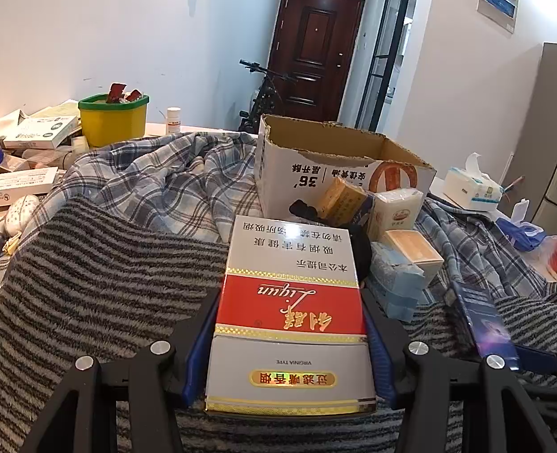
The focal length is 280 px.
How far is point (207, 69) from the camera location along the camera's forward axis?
1.576m

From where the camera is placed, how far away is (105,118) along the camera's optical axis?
394mm

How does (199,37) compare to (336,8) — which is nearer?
(199,37)

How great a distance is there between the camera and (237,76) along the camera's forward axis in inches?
90.77

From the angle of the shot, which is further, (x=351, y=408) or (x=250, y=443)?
(x=250, y=443)

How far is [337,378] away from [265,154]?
25.6 cm

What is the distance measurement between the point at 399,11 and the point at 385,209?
2.648 metres

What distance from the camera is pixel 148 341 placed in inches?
5.08

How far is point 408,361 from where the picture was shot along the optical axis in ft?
0.226

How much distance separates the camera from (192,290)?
0.530ft

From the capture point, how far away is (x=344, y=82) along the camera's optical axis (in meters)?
3.666

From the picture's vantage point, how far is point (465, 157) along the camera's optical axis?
1473 mm

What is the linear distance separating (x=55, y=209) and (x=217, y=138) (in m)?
0.289

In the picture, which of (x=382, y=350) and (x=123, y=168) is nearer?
(x=382, y=350)

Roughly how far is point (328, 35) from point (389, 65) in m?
1.858

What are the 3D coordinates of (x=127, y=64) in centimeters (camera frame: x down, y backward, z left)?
(-59.6, -77.7, 57.0)

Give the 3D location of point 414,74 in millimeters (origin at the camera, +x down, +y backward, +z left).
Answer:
(-882, -1268, -780)

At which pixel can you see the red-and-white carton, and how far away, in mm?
[290,315], 95 mm
